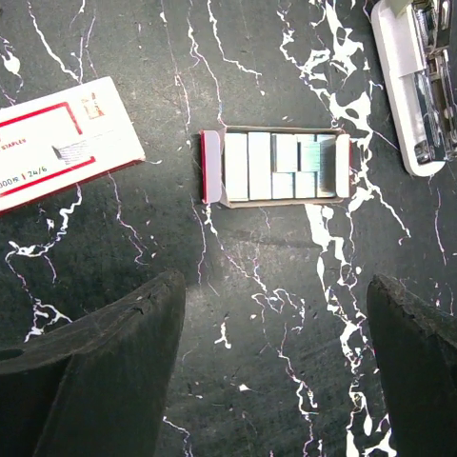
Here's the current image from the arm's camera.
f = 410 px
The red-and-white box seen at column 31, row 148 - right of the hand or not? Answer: no
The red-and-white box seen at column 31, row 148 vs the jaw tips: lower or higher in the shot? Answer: The red-and-white box seen at column 31, row 148 is higher in the shot.
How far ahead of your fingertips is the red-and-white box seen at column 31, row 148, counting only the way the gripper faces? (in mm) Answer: I'd say 51 mm.
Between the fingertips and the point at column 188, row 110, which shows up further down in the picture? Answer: The fingertips are further down in the picture.
